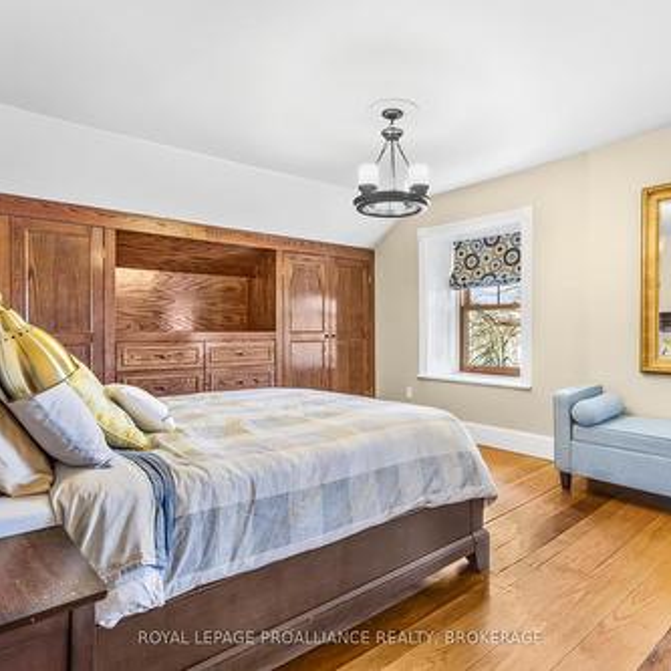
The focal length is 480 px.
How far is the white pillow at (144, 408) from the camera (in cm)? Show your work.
Endpoints: (119, 383), (167, 431)
True size: about 26.1 cm
Apparent size = sqrt((167 - 119)^2 + (431 - 383)^2) = 68 px
Distance = focal length * true size / apparent size = 480 * 26.1 / 68 = 184.2 cm
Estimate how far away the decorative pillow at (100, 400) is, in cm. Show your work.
Endpoints: (70, 357), (149, 449)
True size: about 38.5 cm
Apparent size = sqrt((149 - 70)^2 + (449 - 357)^2) = 121 px
Distance = focal length * true size / apparent size = 480 * 38.5 / 121 = 152.7 cm
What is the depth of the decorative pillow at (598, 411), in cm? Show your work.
Endpoints: (571, 418), (623, 401)
True size: about 36.2 cm
Apparent size = sqrt((623 - 571)^2 + (418 - 401)^2) = 55 px
Distance = focal length * true size / apparent size = 480 * 36.2 / 55 = 315.9 cm
